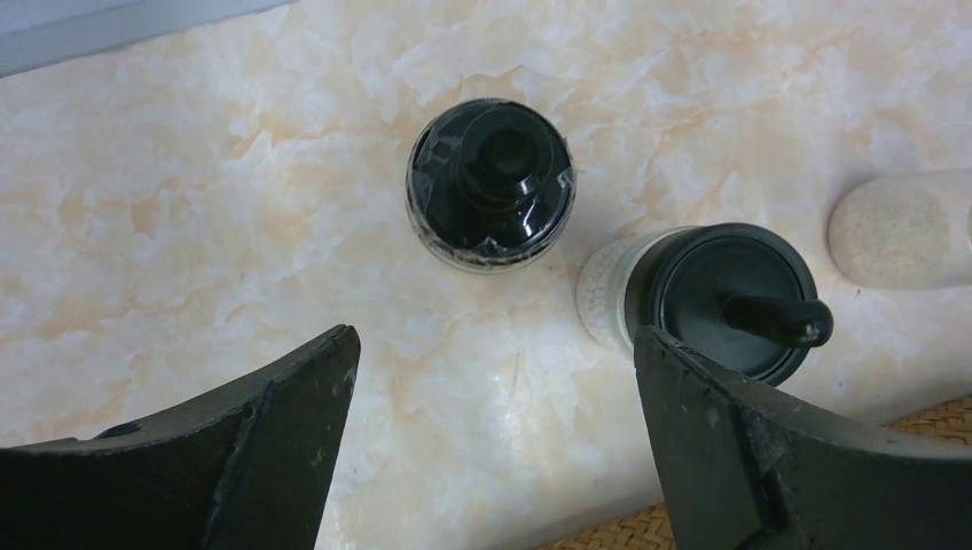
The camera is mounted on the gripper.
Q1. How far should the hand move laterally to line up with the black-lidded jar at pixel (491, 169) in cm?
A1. Left 0.1 centimeters.

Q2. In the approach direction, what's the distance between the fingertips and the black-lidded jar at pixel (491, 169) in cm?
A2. 3.0 centimeters.

